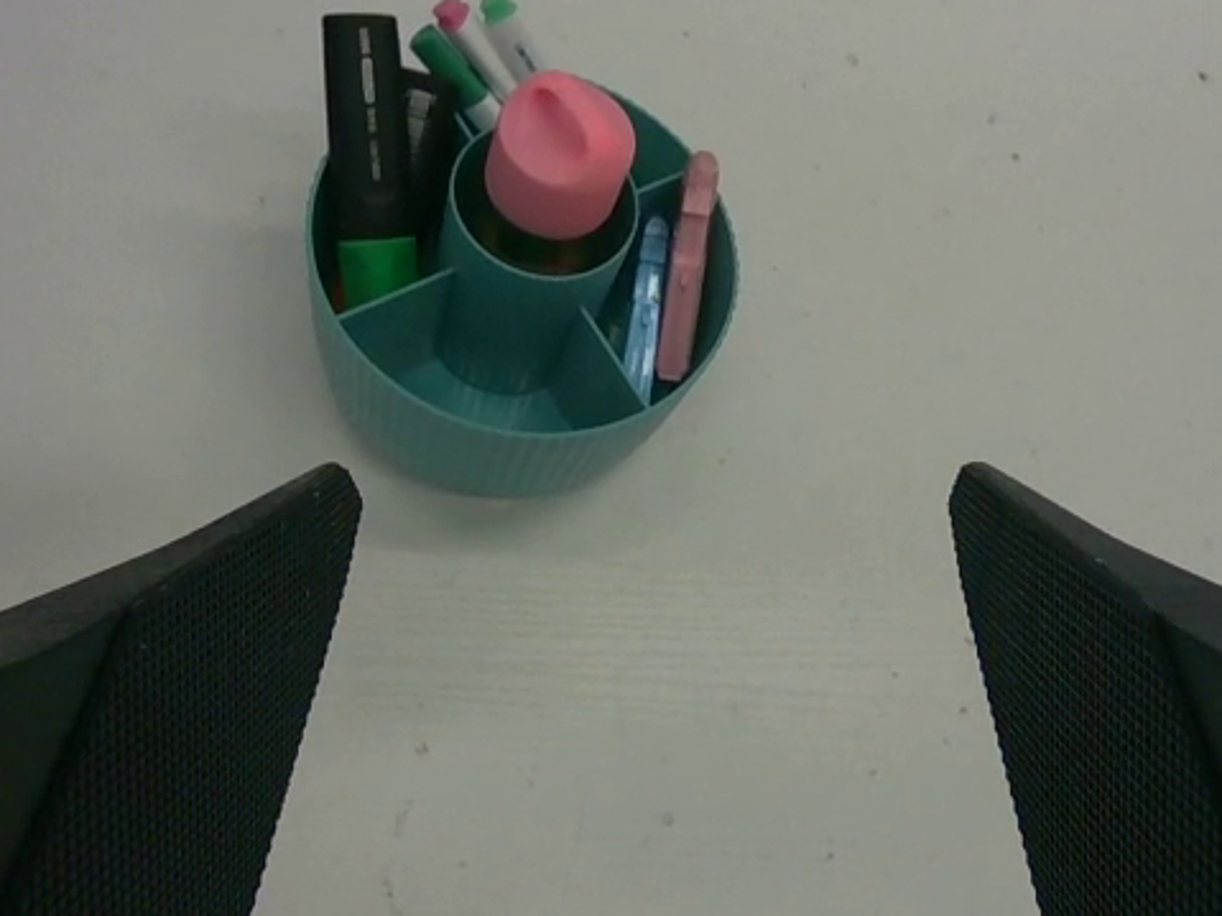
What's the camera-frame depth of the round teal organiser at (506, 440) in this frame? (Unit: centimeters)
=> 30.9 centimeters
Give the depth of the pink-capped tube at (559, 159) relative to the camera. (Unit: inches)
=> 11.3 inches
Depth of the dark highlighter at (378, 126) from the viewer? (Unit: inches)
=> 12.8 inches
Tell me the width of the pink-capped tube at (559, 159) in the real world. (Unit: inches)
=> 1.6 inches
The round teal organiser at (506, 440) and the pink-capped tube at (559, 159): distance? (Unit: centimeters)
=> 8.8 centimeters
